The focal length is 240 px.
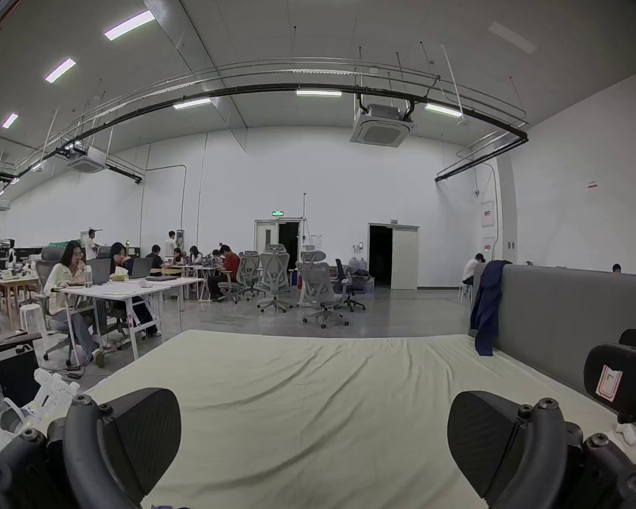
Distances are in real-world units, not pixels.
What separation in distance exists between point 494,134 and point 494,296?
7741mm

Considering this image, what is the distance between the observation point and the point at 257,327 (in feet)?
10.61

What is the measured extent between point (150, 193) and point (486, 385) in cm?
987.4

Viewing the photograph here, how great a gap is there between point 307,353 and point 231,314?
10.037 feet

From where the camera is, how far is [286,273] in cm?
423.2

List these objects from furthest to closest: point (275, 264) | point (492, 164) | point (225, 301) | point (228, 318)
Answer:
point (492, 164) > point (225, 301) > point (275, 264) > point (228, 318)

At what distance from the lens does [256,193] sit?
736.7 cm

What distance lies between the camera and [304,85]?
330.8 cm

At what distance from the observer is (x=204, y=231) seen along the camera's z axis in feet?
23.98

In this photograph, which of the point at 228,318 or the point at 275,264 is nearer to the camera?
the point at 228,318

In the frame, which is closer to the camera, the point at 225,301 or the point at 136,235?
the point at 225,301

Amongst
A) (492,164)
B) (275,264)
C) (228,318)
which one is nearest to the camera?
(228,318)

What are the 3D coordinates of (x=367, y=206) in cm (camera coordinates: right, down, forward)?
(155.6, -152.8, 743.6)

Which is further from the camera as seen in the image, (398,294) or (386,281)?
(386,281)

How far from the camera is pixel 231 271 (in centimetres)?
471.7

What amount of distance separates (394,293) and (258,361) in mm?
6227

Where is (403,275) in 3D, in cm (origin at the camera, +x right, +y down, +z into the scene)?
(278.0, 65.1, 746.7)

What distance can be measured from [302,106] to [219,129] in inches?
124.46

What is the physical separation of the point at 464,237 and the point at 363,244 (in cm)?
375.7

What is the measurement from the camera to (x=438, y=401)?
2.274 ft

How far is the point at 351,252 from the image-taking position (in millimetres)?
7431

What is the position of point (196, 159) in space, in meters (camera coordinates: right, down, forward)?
(-4.216, -3.380, 7.301)

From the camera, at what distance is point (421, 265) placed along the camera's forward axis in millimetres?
7465
